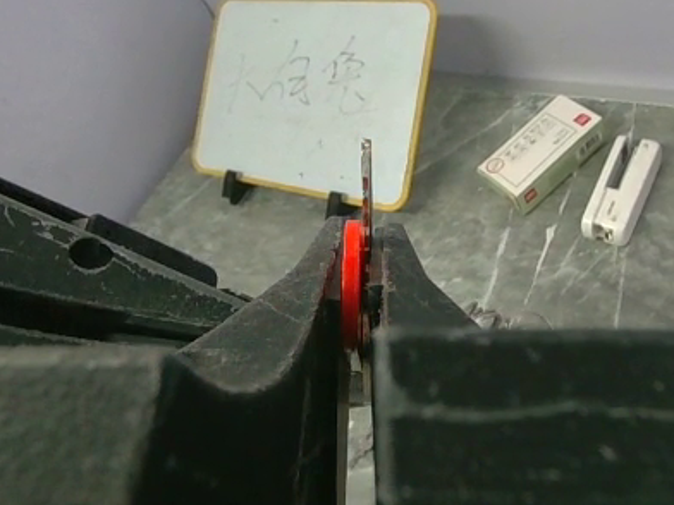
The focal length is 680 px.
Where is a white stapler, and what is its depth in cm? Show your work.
Pixel: (624, 184)
Edge pixels: (599, 180), (645, 199)
Apparent size = sqrt((645 - 599)^2 + (199 - 180)^2) = 50 px
Actual size ≈ 4.1 cm
Depth = focal length * actual size / apparent size = 680 * 4.1 / 50 = 55.8 cm
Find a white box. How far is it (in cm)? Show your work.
Pixel: (559, 139)
Edge pixels: (501, 192), (590, 110)
Apparent size = sqrt((590 - 501)^2 + (192 - 110)^2) = 121 px
Actual size ≈ 11.3 cm
Depth = focal length * actual size / apparent size = 680 * 11.3 / 121 = 63.5 cm
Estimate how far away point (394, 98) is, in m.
0.663
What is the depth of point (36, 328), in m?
0.150
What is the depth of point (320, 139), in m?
0.705
